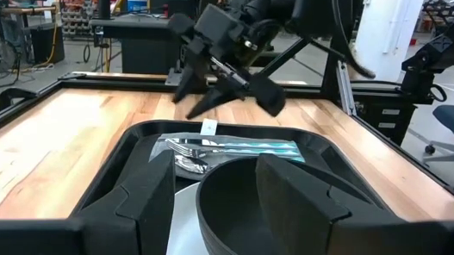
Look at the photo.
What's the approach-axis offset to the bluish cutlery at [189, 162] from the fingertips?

27.5 centimetres.

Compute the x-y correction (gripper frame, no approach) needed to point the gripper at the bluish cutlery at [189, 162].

1.4 centimetres left, 15.7 centimetres down.

